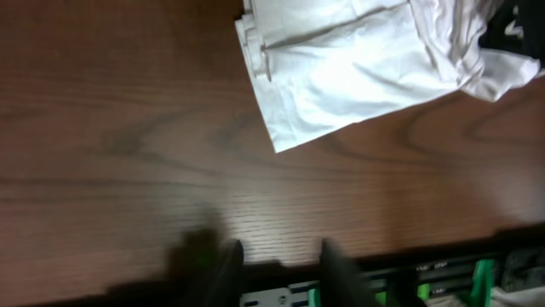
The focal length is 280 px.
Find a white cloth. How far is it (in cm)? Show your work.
Position in the image: (398, 55)
Opposite edges: (251, 79), (485, 23)
Size in pixels = sqrt((485 - 251)**2 + (79 - 23)**2) = 241 px
Actual size ~ 25.4 cm
Depth = focal length * actual size / size in pixels = 280 * 25.4 / 241 = 29.5 cm
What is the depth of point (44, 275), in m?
0.282
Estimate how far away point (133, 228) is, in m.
0.289
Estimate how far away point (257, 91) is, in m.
0.277
